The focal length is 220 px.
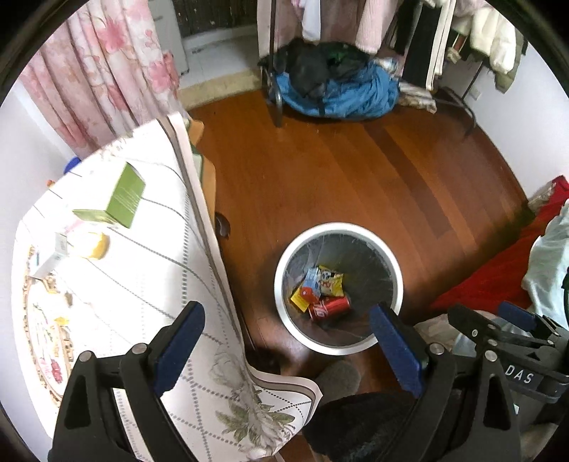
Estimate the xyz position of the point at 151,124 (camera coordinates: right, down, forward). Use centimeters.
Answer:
(-24.7, -21.4, 30.2)

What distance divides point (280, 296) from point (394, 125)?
1.063 metres

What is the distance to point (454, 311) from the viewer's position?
0.424 feet

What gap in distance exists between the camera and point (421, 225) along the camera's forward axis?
0.738 m

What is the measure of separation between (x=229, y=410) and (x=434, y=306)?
0.592 meters

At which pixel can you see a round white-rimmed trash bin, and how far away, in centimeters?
(397, 281), 38.6 centimeters

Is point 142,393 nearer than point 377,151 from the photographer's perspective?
Yes

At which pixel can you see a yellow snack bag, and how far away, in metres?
(330, 283), 0.572 metres

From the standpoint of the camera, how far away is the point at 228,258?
679mm

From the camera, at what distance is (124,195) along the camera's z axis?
21.1cm

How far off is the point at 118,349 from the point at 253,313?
0.465 m

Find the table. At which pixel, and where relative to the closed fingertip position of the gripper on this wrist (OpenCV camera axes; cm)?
[149, 281], offset (-15.7, 1.2, 8.1)

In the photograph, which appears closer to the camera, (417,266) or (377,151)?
(417,266)

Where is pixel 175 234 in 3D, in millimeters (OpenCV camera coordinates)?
(-130, -8, 234)

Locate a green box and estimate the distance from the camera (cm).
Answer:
(122,197), 20.8 cm

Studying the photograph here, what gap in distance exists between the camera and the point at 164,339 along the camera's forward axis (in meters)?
0.071

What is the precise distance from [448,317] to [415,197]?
2.616ft

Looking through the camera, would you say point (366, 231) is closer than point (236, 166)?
Yes

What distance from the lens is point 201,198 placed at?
0.319 m

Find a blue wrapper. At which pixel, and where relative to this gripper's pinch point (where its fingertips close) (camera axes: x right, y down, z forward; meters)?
[312, 278], offset (0.070, 0.069, 0.456)

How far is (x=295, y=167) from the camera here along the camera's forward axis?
2.635ft

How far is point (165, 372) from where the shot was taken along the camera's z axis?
0.201 feet

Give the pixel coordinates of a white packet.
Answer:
(52, 257)
